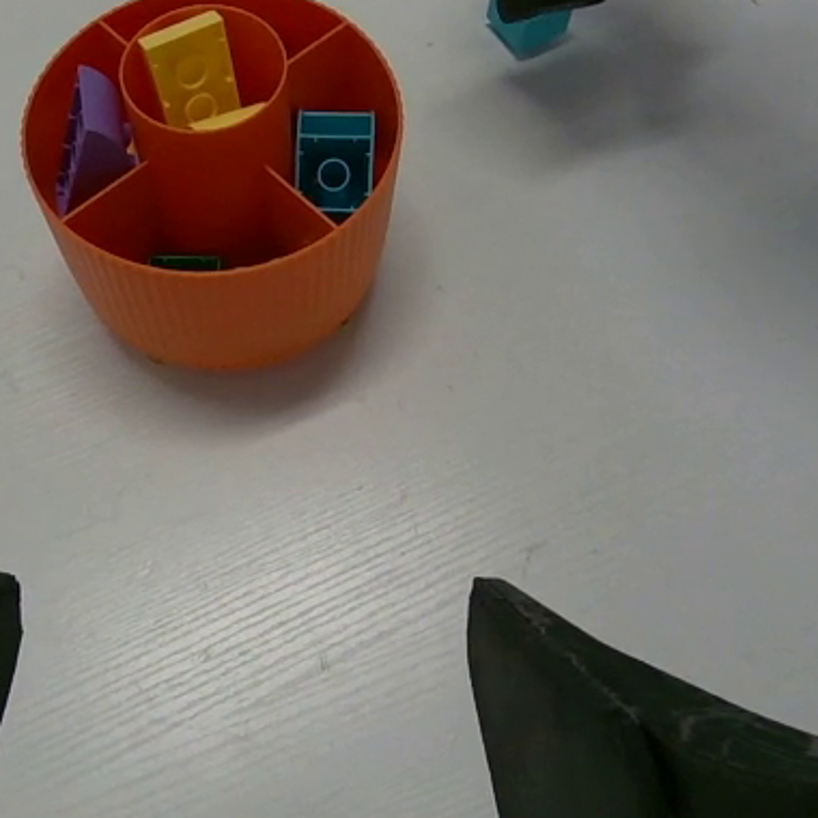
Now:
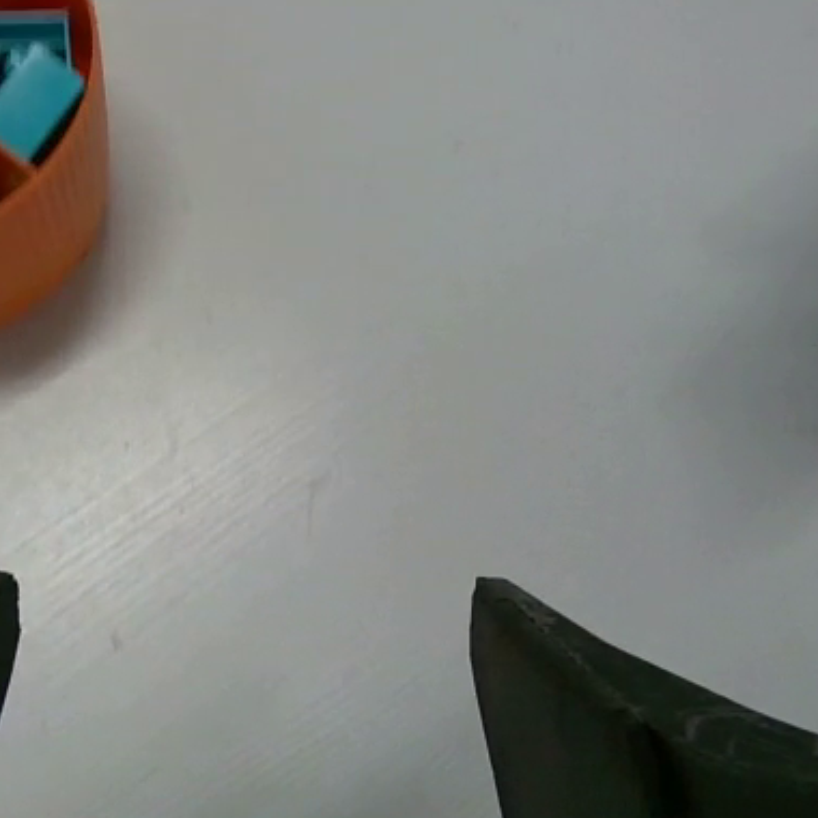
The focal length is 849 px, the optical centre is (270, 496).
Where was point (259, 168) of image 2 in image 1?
[512, 265]
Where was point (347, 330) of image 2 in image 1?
[580, 414]
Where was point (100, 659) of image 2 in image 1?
[306, 676]
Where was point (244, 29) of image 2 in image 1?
[513, 149]
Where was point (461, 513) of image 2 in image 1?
[679, 601]
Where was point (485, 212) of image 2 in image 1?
[730, 323]
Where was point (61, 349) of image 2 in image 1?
[314, 397]
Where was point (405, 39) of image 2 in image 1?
[664, 167]
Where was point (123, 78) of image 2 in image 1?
[400, 181]
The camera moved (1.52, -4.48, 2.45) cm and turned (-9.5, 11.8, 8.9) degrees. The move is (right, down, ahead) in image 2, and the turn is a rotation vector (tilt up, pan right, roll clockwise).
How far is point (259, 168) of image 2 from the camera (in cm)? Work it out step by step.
Same point in image 1: (512, 265)
Lens distortion: small
With the camera's turn undone = (512, 265) rotated by (9.5, -11.8, -8.9) degrees = (290, 93)
Parallax in y = 93 - 168 = -75 px
Pixels from centre = 93 - 496 = -403 px
Depth = (focal length * move down - pixels from centre * move ahead) / parallax = (849 * (-4.48) - (-403) * 2.45) / (-75) = (-3803.52 - (-987.35)) / (-75) = -2816.17 / (-75) = 37.5 cm
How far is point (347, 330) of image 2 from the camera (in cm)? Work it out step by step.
Same point in image 1: (580, 414)
Lens distortion: small
With the camera's turn undone = (580, 414) rotated by (9.5, -11.8, -8.9) degrees = (374, 243)
Parallax in y = 243 - 330 = -87 px
Pixels from centre = 243 - 496 = -253 px
Depth = (focal length * move down - pixels from centre * move ahead) / parallax = (849 * (-4.48) - (-253) * 2.45) / (-87) = (-3803.52 - (-619.85)) / (-87) = -3183.67 / (-87) = 36.6 cm
